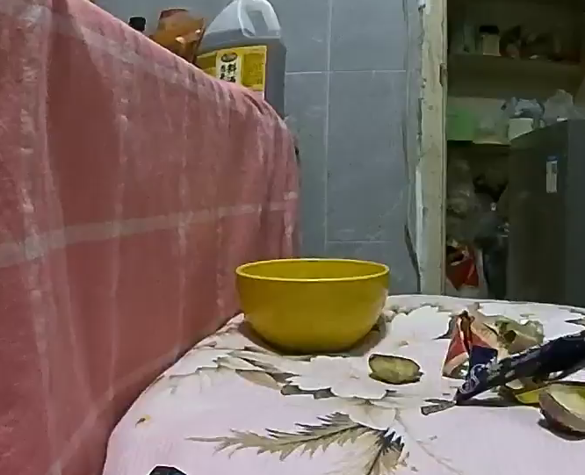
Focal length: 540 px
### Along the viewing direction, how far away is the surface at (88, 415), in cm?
About 28.4 cm from the camera.

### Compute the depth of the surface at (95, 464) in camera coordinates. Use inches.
The surface at (95, 464) sits about 10.8 in away.

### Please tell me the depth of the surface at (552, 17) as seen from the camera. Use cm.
I'd estimate 196.4 cm.

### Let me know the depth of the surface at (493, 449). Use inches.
Maybe 8.7 in.

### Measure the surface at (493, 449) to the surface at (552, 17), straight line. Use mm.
That's roughly 2255 mm.

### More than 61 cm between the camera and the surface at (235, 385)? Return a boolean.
false

